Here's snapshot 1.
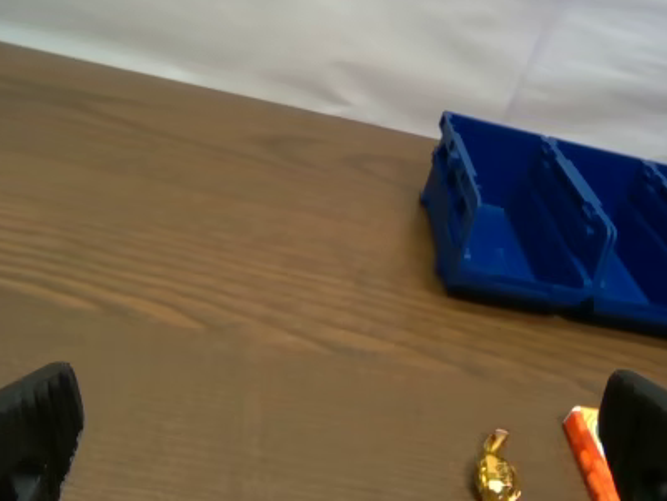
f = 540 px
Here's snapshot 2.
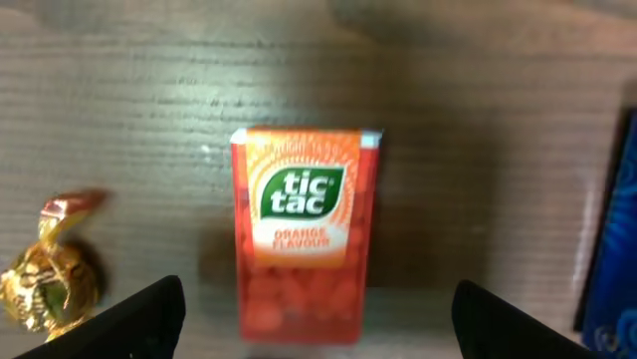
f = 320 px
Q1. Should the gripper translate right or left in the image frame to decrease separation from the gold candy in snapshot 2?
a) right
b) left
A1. b) left

